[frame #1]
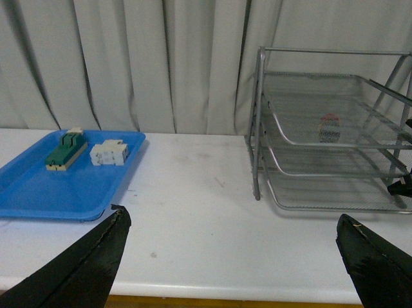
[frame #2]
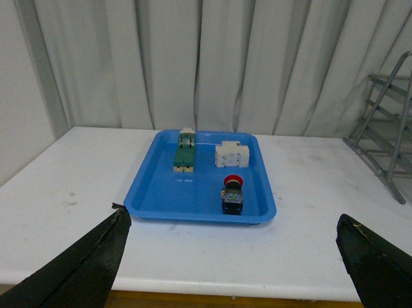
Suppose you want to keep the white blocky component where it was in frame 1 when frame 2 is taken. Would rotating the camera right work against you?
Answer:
no
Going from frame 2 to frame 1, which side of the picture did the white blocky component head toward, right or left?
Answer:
left
